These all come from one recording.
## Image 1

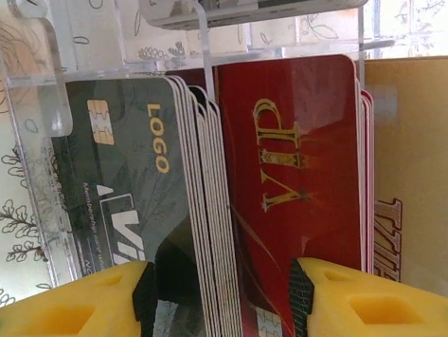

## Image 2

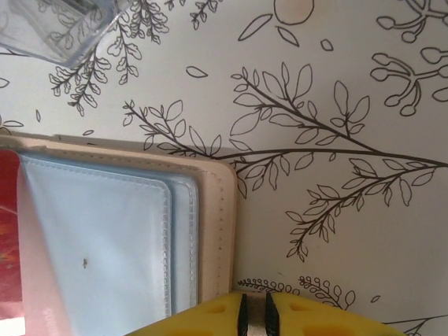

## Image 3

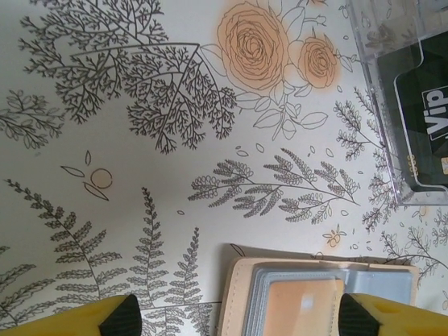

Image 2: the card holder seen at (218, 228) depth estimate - 8.5 cm.
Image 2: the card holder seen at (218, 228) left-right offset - Left: 1.1 cm.
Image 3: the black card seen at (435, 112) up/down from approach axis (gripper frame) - Up: 3.6 cm.
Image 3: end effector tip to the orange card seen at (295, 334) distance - 7.4 cm.
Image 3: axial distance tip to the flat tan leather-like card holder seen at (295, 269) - 5.3 cm.
